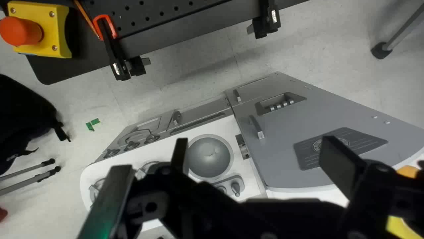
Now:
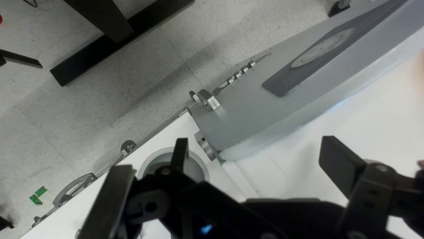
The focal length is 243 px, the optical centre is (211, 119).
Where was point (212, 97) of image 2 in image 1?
[261, 131]
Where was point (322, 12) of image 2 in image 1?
[367, 46]
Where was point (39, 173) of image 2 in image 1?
[97, 108]
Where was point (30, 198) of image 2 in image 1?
[86, 124]
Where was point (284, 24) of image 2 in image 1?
[329, 47]
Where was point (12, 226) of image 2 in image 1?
[69, 140]
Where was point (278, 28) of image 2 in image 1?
[322, 49]
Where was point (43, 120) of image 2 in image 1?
[110, 68]
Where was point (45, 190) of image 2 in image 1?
[99, 121]
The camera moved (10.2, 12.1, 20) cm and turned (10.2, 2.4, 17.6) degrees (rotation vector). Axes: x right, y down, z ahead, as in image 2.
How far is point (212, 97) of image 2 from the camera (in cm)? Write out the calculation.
Match in image 1: (261, 131)
Lens distortion: small
Corrected for the turn = (261, 131) rotated by (-10.2, -2.4, -17.6) degrees = (259, 160)
Parallax in y = 160 − 97 = 63 px
Pixels from centre = 160 − 119 = 41 px
Depth = (focal length × move down − pixels from centre × move ahead) / parallax = (243 × 12.1 − 41 × 20) / 63 = (2940.3 − 820) / 63 = 2120.3 / 63 = 33.7 cm
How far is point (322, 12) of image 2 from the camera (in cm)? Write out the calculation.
Match in image 1: (367, 46)
Lens distortion: small
Corrected for the turn = (367, 46) rotated by (-10.2, -2.4, -17.6) degrees = (325, 53)
Parallax in y = 53 − 12 = 41 px
Pixels from centre = 53 − 119 = -66 px
Depth = (focal length × move down − pixels from centre × move ahead) / parallax = (243 × 12.1 − (-66) × 20) / 41 = (2940.3 − (-1320)) / 41 = 4260.3 / 41 = 103.9 cm
